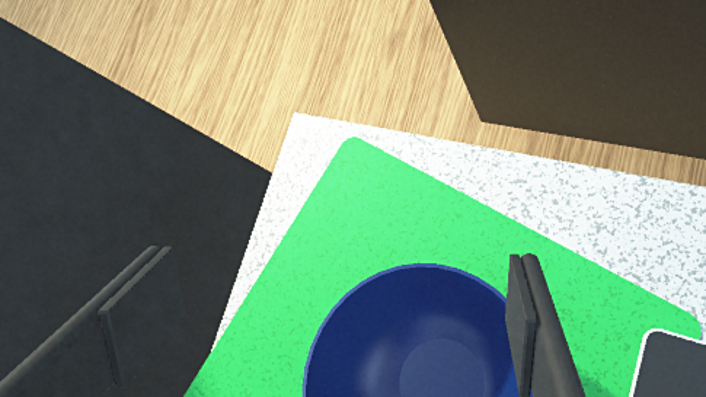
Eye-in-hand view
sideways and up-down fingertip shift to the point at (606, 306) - 15.6 cm right / 16.5 cm down.
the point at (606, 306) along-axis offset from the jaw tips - 24.7 cm.
